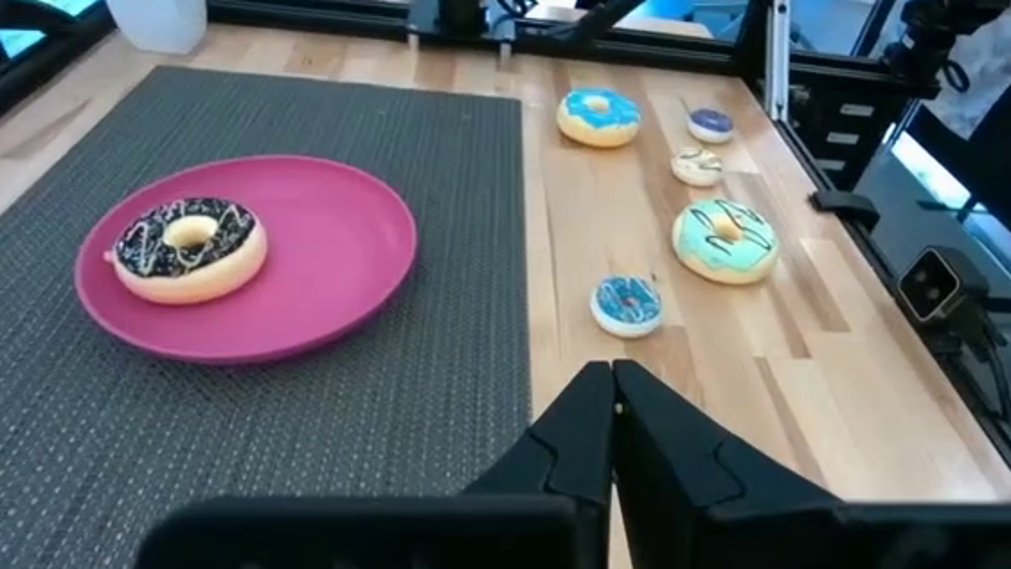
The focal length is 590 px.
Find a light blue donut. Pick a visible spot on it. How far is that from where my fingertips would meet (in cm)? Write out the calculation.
Where the fingertips would meet: pixel (616, 390), depth ≈ 11.0 cm
Light blue donut: pixel (599, 116), depth ≈ 56.0 cm
Forward = object depth - fingertip depth = 56.0 - 11.0 = 45.0 cm
Right of the fingertips ≈ 2.6 cm
Down from the fingertips ≈ -18.5 cm
Distance = √(forward² + right² + down²) = √(45.0² + 2.6² + (-18.5)²) = 48.7 cm
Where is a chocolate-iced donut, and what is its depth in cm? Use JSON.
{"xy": [189, 247], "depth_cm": 34.4}
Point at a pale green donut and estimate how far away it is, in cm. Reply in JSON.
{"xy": [725, 240], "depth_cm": 44.0}
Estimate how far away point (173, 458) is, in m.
0.286
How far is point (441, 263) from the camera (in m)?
0.416
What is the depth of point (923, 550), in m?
0.035
